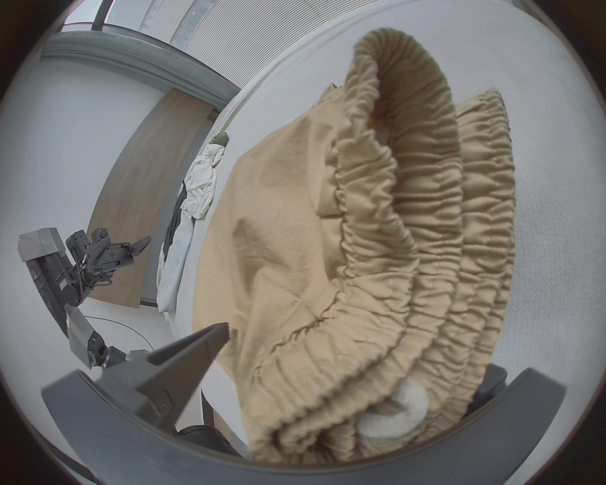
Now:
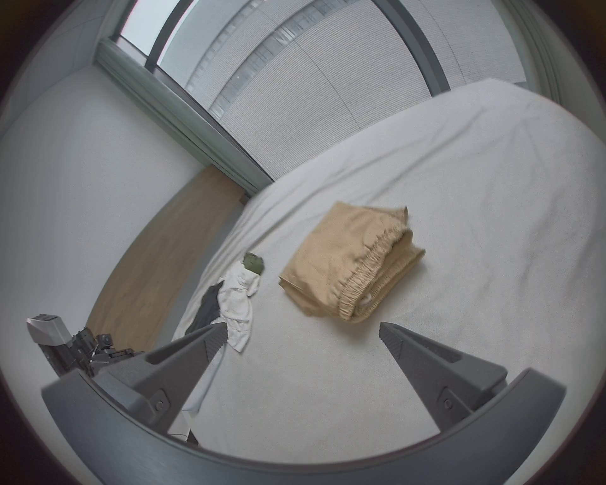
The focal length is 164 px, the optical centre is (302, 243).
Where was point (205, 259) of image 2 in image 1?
[180, 179]
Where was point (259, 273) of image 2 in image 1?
[224, 144]
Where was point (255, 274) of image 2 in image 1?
[220, 145]
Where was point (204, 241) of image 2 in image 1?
[176, 161]
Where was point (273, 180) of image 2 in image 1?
[240, 88]
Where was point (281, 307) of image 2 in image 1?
[240, 149]
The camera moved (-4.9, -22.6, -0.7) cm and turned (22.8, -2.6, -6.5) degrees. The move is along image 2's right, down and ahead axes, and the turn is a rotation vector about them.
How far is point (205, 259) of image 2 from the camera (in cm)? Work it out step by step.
Same point in image 1: (180, 179)
Lens distortion: too large to triangulate
Depth by eye ≈ 100.2 cm
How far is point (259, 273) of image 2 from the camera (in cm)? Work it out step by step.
Same point in image 1: (224, 144)
Lens distortion: too large to triangulate
Depth by eye ≈ 52.4 cm
